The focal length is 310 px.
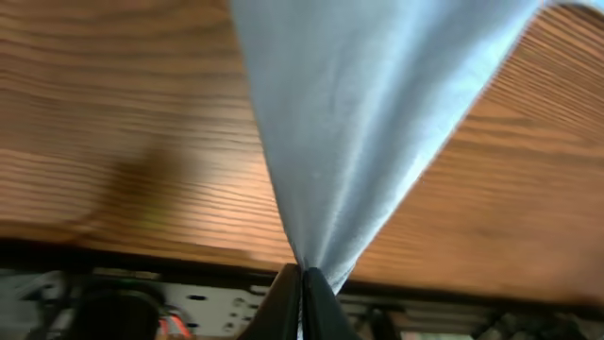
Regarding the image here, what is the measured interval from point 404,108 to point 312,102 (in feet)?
0.228

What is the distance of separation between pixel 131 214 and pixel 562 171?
37.1 centimetres

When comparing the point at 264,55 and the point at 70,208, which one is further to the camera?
the point at 70,208

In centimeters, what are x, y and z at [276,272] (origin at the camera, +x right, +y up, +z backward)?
(-2.5, -9.7, -29.3)

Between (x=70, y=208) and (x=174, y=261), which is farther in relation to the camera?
(x=174, y=261)

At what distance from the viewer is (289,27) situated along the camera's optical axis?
0.587 feet

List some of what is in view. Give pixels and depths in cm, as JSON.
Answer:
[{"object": "blue cloth", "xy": [359, 124], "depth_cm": 21.5}]

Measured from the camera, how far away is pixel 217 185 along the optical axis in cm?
23.0

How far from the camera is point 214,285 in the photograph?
0.829 ft

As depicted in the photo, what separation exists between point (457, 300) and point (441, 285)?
0.126 feet

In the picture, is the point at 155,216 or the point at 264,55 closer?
the point at 264,55

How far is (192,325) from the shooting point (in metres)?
0.277

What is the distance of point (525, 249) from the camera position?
0.333 m

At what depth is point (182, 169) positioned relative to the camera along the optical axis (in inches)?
8.58

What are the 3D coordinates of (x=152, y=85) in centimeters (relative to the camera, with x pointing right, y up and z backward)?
(-9.1, 5.2, -18.4)

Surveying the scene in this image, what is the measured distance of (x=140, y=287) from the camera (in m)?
0.234

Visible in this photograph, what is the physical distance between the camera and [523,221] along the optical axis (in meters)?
0.306

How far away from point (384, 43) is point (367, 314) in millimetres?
275
